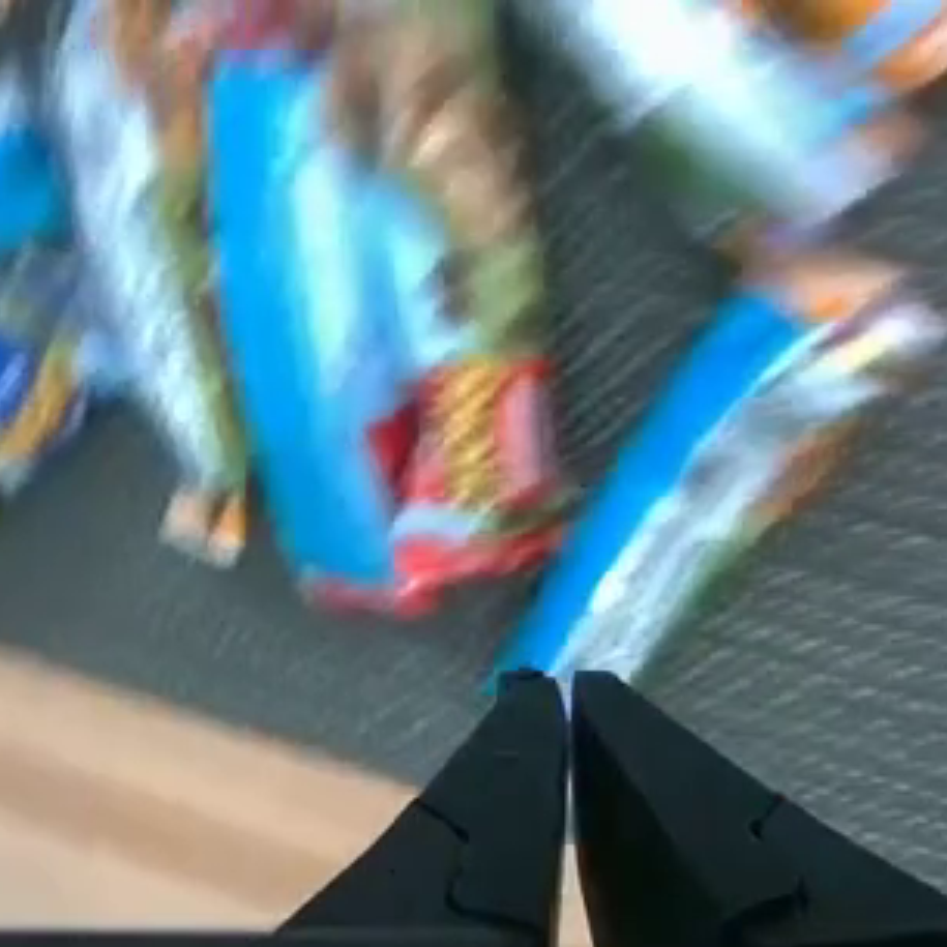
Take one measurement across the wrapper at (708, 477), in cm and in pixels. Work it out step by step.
Actual size ≈ 3.2 cm
Opposite edges: (642, 424), (768, 526)
Apparent size = sqrt((768 - 642)^2 + (526 - 424)^2) = 162 px
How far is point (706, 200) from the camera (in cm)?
18.4
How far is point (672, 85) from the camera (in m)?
0.167
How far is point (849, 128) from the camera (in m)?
0.166
